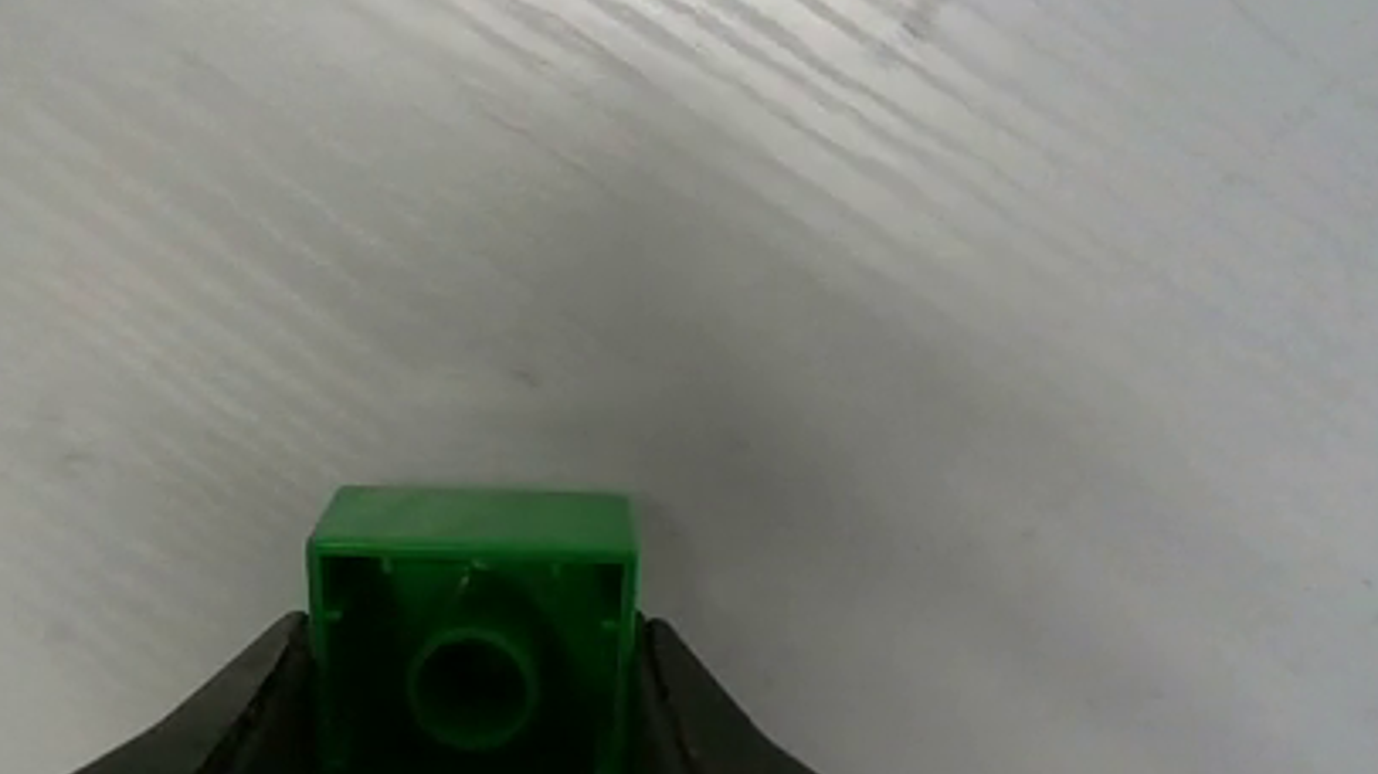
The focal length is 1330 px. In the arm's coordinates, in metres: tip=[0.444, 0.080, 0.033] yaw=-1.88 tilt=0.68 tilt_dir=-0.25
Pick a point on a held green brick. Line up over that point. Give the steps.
Held green brick: pixel (473, 585)
Going straight down, the gripper lands at: (477, 650)
Offset right in the image: about 0.000 m
Offset up in the image: about 0.010 m
Image right, in the arm's axes = (cos(yaw), sin(yaw)) = (cos(-1.88), sin(-1.88)) = (-0.304, -0.953)
Image up, in the arm's axes = (-sin(yaw), cos(yaw)) = (0.953, -0.304)
Move = offset right * image right + offset up * image up = 0.000 * (-0.304, -0.953) + 0.010 * (0.953, -0.304) = (0.010, -0.003) m
Target = tip + move = (0.444, 0.080) + (0.010, -0.003) = (0.454, 0.077) m
Length of the move = sqrt(0.010^2 + (-0.003)^2) = 0.010 m
Lined up before the move (within 0.02 m)? 0.010 < 0.02, so yes
